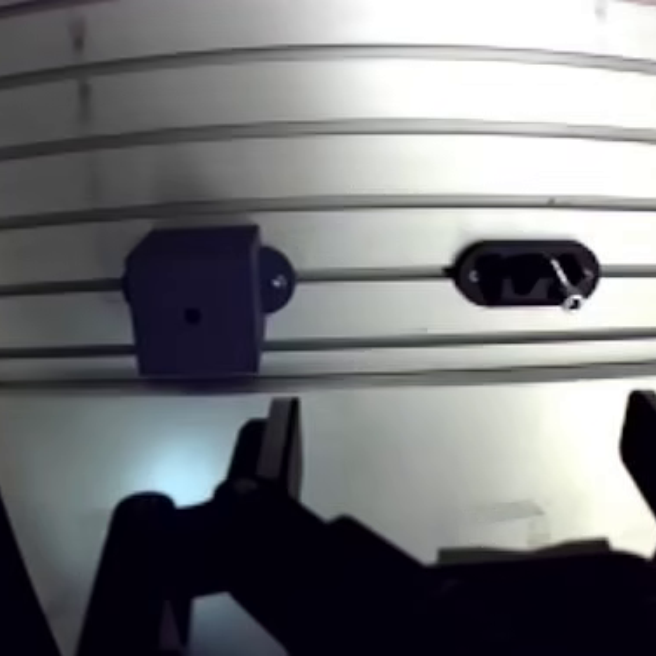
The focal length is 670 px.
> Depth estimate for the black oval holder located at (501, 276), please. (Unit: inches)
~17.4 inches
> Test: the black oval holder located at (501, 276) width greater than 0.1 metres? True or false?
False
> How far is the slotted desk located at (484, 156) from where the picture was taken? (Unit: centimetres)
~42.5 centimetres
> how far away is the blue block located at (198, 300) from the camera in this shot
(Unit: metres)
~0.382 metres
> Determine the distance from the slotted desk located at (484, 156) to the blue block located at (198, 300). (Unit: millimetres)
~207 millimetres
